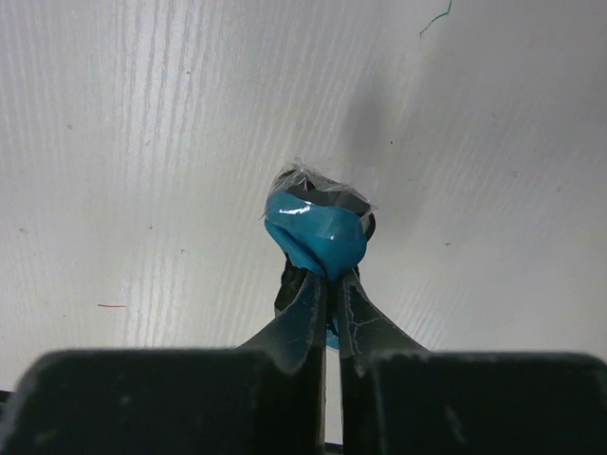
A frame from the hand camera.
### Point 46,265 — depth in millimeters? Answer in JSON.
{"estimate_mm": 242}

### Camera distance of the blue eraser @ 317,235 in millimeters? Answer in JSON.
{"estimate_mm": 127}

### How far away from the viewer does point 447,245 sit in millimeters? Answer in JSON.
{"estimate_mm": 219}

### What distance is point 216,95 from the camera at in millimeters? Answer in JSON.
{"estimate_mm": 184}

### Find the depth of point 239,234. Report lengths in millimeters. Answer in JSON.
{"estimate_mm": 223}

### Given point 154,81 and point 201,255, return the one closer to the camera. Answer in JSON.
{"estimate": "point 154,81"}

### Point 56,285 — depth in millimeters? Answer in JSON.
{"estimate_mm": 250}

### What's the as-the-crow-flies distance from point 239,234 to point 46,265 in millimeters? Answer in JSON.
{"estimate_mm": 113}

